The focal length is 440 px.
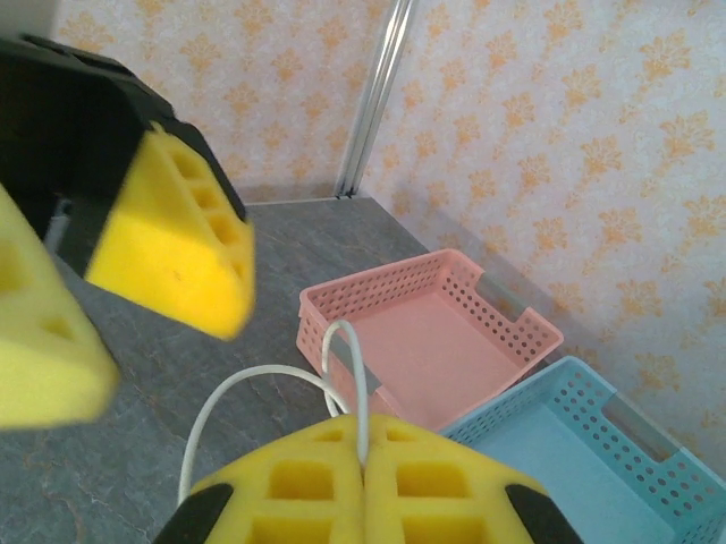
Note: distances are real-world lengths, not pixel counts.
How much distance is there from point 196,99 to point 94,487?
1.799 ft

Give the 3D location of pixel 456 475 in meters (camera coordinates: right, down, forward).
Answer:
(0.014, 0.033, 0.070)

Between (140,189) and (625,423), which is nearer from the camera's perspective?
(140,189)

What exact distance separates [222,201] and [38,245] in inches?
2.49

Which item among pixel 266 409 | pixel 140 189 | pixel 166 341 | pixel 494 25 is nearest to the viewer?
pixel 140 189

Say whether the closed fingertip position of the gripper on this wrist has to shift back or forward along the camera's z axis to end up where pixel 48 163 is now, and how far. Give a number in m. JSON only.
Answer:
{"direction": "forward", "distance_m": 0.038}

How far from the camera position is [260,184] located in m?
0.847

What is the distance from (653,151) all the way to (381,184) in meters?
0.494

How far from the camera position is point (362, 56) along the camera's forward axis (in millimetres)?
796

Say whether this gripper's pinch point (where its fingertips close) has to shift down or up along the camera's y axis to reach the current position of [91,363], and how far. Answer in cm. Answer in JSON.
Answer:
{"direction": "up", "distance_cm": 1.8}

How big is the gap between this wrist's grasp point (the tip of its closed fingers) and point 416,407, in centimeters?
44.2

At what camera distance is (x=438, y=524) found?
0.058 metres

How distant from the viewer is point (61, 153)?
0.133m

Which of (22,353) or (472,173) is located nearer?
(22,353)

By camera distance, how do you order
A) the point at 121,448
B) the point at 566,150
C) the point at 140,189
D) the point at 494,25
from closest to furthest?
the point at 140,189 → the point at 121,448 → the point at 566,150 → the point at 494,25

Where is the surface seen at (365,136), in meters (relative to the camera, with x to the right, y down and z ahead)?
(-0.004, -0.265, 0.889)

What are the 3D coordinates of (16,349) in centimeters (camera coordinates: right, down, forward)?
(-5.9, 1.4, 7.4)

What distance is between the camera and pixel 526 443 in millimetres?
519

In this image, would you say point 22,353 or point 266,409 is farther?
point 266,409

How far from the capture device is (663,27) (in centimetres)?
49.5

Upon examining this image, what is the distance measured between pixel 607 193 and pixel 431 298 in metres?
0.283

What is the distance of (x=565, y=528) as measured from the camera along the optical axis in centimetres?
5.4

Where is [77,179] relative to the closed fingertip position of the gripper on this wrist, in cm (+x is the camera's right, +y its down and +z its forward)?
(-9.4, -6.4, 4.8)

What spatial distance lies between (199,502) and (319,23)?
78.5cm

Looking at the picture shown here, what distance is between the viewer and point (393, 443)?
7.6 centimetres

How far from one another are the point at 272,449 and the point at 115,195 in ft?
0.340

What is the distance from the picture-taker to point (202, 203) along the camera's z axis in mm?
139
